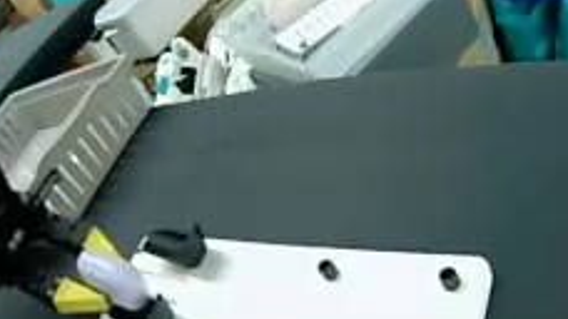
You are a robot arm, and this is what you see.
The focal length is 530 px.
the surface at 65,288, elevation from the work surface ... 8 centimeters.
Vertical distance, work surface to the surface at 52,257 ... 9 centimeters.
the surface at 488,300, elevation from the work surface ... 0 centimeters.
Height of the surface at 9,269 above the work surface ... 10 centimeters.
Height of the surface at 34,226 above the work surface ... 10 centimeters.
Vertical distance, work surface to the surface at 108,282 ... 7 centimeters.
